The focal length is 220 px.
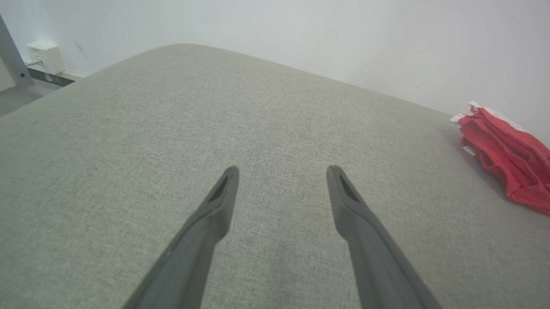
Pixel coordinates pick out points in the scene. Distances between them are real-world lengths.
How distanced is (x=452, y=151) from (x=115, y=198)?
14.70 inches

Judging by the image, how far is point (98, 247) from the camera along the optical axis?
14.2 cm

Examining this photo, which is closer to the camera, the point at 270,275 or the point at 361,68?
the point at 270,275

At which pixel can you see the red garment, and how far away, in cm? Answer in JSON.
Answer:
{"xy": [510, 161], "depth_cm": 21.4}

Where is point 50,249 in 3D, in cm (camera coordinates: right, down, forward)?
(-14.8, 6.2, 13.6)

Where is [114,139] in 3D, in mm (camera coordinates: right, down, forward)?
(-151, -14, 207)

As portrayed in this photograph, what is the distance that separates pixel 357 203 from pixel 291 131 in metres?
0.175

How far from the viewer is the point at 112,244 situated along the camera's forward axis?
0.144 metres

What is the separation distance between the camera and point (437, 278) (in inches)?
6.15

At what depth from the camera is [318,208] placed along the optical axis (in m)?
0.184

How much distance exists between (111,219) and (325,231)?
161 mm

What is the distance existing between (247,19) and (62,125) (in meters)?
0.502

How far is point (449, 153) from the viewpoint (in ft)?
0.887

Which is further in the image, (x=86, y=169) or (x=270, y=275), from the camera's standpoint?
(x=86, y=169)

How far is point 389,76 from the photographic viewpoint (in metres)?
0.577

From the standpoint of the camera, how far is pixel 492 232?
7.53 inches

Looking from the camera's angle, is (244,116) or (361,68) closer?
(244,116)

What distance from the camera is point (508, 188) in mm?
215
